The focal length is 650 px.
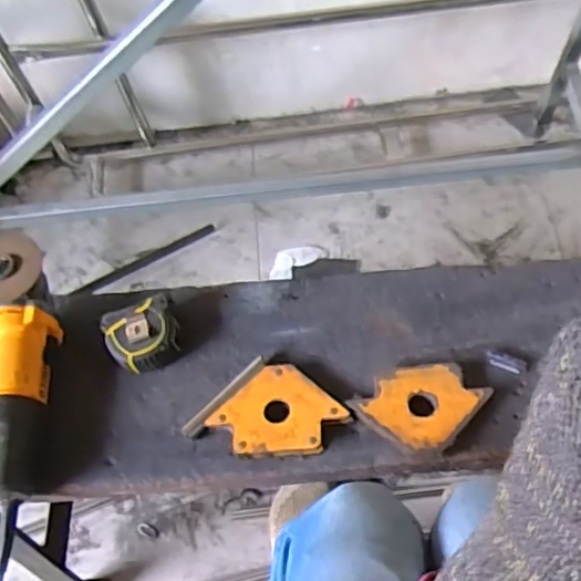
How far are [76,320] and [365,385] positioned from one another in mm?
345

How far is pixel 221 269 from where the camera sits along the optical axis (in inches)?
50.76

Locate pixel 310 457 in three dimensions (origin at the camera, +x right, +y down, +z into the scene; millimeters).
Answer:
(23, 178, 659)

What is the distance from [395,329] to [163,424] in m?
0.278

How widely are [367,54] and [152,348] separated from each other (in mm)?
928

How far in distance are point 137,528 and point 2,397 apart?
0.439 metres

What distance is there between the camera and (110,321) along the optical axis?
764mm

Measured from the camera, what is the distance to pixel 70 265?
4.454 feet

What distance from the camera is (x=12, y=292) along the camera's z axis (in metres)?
0.732

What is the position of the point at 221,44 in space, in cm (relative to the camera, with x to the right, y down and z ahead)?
(-12.2, -46.8, 139.6)

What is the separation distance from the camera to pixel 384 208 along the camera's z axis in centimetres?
133.1

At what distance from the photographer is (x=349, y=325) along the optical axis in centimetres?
74.6

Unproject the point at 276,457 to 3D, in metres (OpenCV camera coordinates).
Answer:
(-0.012, 0.178, 0.661)

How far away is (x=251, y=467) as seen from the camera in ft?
2.187

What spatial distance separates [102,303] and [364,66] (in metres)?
0.867

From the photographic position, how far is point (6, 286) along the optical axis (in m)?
0.731

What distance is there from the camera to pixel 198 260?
1313 millimetres
